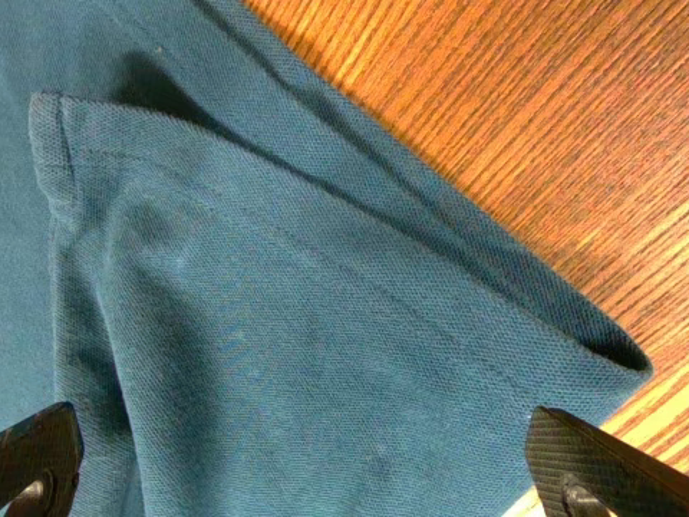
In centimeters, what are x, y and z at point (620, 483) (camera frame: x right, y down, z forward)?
(4.1, 3.4, 7.2)

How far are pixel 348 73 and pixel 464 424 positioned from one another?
0.364ft

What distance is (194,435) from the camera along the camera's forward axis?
0.160m

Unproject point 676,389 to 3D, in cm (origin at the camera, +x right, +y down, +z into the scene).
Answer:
(9.0, 3.5, 13.1)

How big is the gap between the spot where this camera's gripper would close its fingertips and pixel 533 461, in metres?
0.045

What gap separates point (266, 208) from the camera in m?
0.148

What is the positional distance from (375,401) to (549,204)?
0.079 meters

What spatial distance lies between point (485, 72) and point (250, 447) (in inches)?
5.55

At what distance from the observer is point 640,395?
13.3 centimetres

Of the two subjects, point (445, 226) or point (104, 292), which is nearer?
point (445, 226)

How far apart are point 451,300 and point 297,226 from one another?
52mm

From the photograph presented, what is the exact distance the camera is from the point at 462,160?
0.438ft

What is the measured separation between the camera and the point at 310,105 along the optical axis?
0.456 ft

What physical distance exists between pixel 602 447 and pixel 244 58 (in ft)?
0.437

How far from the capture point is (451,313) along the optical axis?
0.455 ft

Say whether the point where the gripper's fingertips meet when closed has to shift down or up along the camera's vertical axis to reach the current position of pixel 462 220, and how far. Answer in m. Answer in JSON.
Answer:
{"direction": "up", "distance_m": 0.045}

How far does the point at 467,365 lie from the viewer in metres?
0.141

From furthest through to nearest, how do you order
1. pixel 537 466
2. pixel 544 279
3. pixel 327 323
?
1. pixel 327 323
2. pixel 544 279
3. pixel 537 466

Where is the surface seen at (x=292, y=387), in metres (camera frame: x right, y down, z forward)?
(-0.018, 0.043, 0.156)

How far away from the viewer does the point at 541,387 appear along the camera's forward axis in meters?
0.131

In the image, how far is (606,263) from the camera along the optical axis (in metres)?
0.130

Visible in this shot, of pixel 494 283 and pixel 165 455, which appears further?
pixel 165 455

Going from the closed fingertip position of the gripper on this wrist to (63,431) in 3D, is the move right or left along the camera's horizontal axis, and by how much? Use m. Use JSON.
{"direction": "left", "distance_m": 0.047}

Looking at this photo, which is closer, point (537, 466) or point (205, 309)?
point (537, 466)

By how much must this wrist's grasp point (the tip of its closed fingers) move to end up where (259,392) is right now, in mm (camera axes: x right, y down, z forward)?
(-23, 11, 63)

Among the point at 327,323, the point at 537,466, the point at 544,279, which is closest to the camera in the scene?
the point at 537,466

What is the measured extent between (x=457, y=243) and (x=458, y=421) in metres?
0.055
